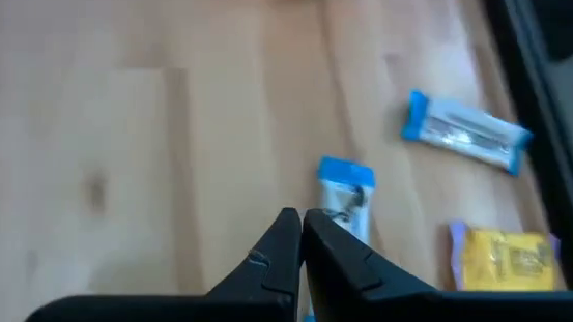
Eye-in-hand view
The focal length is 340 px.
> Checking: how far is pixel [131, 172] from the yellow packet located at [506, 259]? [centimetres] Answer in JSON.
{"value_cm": 21.7}
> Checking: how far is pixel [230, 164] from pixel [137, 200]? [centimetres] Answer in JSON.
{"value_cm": 5.0}
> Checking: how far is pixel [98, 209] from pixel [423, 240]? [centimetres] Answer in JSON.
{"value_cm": 17.7}
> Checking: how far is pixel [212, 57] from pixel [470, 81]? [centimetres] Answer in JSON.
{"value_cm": 17.8}
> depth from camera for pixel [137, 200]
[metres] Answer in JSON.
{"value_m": 0.164}
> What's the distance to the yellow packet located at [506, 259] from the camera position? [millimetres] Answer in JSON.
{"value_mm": 201}
